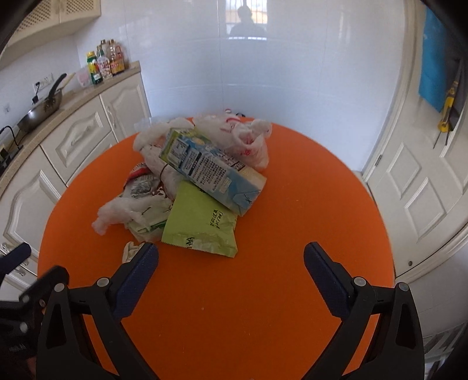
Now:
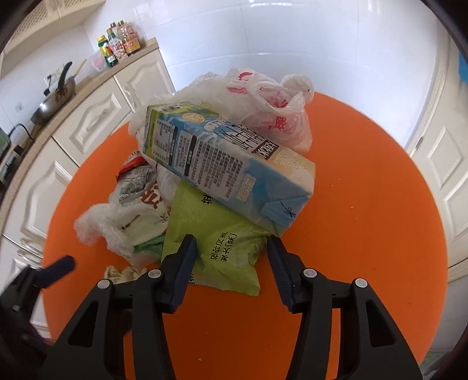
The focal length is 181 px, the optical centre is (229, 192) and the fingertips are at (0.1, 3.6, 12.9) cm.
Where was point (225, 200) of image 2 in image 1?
[211, 192]
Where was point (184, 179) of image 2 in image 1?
[187, 178]
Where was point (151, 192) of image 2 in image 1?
[158, 192]
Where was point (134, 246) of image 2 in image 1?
[150, 225]
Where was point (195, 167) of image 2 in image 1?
[196, 170]
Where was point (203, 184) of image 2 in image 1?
[200, 181]
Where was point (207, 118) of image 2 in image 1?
[206, 143]
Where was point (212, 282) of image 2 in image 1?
[206, 246]
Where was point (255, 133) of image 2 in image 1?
[232, 156]
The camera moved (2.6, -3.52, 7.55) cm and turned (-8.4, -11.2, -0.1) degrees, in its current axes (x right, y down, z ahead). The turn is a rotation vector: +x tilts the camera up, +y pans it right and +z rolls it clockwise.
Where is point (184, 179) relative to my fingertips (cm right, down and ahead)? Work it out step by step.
Match in image 1: (187, 178)
Lens distortion: small
With the camera's turn undone = (187, 178) rotated by (8.4, 11.2, 0.1) degrees = (223, 151)
Shift in x = 223 - 184 = 39 px
Pixels from centre = 223 - 229 = -6 px
Depth = (focal length * move right - pixels from centre * move ahead) / shift = (181 * 2.6 - (-6) * 7.55) / 39 = (470.6 - (-45.3)) / 39 = 515.9 / 39 = 13.2 cm
Right of the camera = (x - centre x) * depth / focal length = (184 - 229) * 13.2 / 181 = -3.3 cm
Down from the camera = (y - centre y) * depth / focal length = (179 - 192) * 13.2 / 181 = -0.9 cm
Offset = (right, down, depth) - fingertips = (-3.3, -0.9, 13.2) - (0.1, 3.6, 12.9) = (-3.4, -4.5, 0.3) cm
Between the fingers? no
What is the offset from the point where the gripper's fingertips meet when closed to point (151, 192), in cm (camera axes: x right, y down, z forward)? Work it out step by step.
Match in image 1: (158, 192)
Lens distortion: small
With the camera's turn undone = (158, 192) rotated by (8.4, 11.2, 0.1) degrees = (196, 166)
Shift in x = 196 - 151 = 45 px
Pixels from centre = 196 - 229 = -33 px
Depth = (focal length * move right - pixels from centre * move ahead) / shift = (181 * 2.6 - (-33) * 7.55) / 45 = (470.6 - (-249.15)) / 45 = 719.75 / 45 = 16.0 cm
Right of the camera: about -7.4 cm
Down from the camera: about 0.0 cm
Offset = (right, down, depth) - fingertips = (-7.4, 0.0, 16.0) - (0.1, 3.6, 12.9) = (-7.5, -3.6, 3.1) cm
Between the fingers? no
